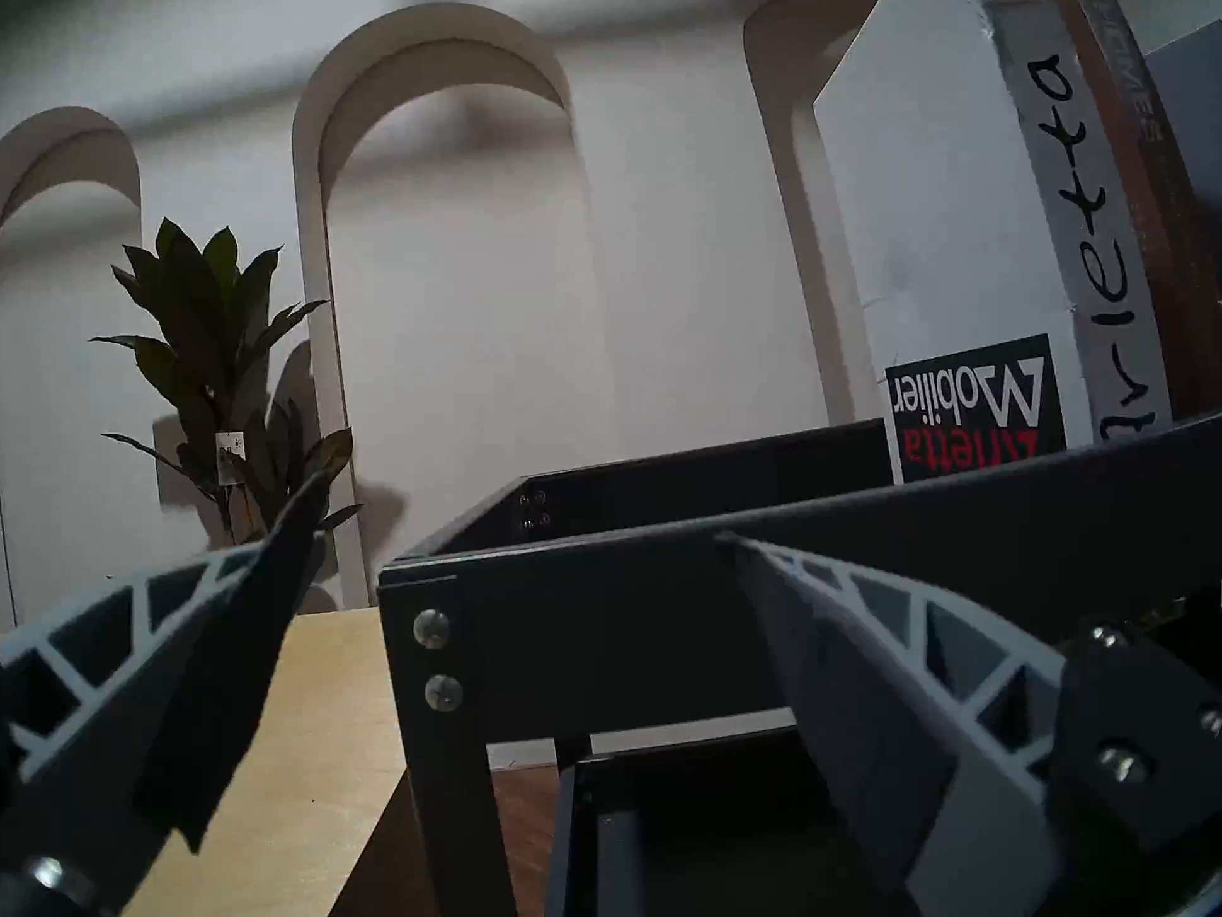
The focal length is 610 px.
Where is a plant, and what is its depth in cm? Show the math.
Pixel: (212, 310)
Opposite edges: (121, 284), (344, 466)
Size in the image = √((344 - 121)² + (466 - 284)²) = 288 px
Real size ≈ 68.5 cm
Distance = focal length · real size / size in the image = 610 · 68.5 / 288 = 145.1 cm
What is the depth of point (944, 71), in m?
0.228
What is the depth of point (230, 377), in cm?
146.1
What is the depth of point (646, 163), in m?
1.597
